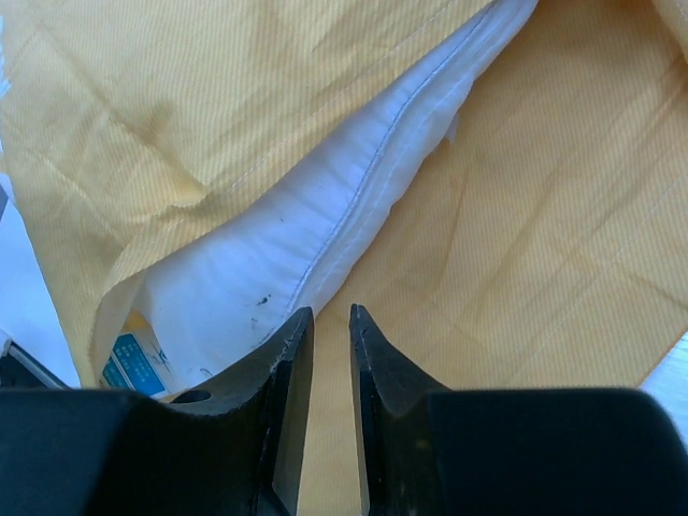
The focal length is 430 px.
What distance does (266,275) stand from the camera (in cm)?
21.3

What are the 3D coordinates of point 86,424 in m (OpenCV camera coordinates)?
(-0.020, 0.013, 0.033)

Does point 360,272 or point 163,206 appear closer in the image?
point 163,206

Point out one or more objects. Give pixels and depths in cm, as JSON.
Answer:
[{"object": "pillow", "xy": [323, 237], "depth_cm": 21.4}]

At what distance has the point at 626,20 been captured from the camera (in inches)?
9.22

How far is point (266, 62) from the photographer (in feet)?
0.58

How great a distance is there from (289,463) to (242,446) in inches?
1.77

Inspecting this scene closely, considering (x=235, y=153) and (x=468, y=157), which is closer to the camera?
(x=235, y=153)

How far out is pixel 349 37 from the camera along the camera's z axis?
0.589ft

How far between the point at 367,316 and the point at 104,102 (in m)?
0.17

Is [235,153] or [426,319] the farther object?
[426,319]

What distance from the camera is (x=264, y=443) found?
68mm

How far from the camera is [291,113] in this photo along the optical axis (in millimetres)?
176

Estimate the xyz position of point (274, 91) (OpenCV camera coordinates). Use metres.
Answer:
(-0.030, -0.070, 0.176)

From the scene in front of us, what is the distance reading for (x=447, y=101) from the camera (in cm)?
21.0

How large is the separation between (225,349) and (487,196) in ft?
0.58

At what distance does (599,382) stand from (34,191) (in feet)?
1.00

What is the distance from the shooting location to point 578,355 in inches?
8.65
